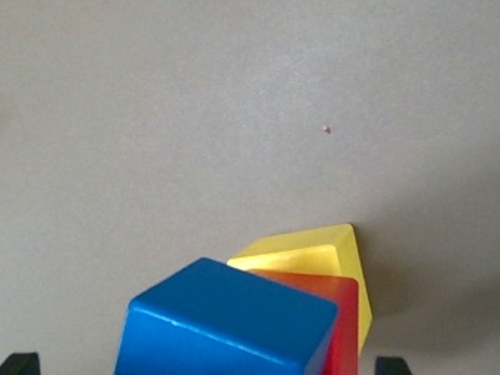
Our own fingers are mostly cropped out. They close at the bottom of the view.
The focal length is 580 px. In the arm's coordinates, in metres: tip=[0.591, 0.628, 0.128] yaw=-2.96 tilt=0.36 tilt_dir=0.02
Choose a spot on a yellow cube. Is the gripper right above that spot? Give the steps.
Yellow cube: pixel (318, 251)
Spot straight below the gripper: (213, 372)
Gap right in the picture: about 0.012 m
Gap up in the picture: about 0.019 m
Picture right, in the arm's axes = (cos(yaw), sin(yaw)) = (cos(-2.96), sin(-2.96)) = (-0.984, -0.181)
Picture up, in the arm's axes = (-sin(yaw), cos(yaw)) = (0.181, -0.984)
Move = gap right * picture right + gap up * picture up = 0.012 * (-0.984, -0.181) + 0.019 * (0.181, -0.984) = (-0.008, -0.021) m
New position = tip + move = (0.591, 0.628) + (-0.008, -0.021) = (0.583, 0.607) m
Distance to move = sqrt((-0.008)^2 + (-0.021)^2) = 0.022 m
Lined up (within 0.02 m)? 0.022 >= 0.02, so no
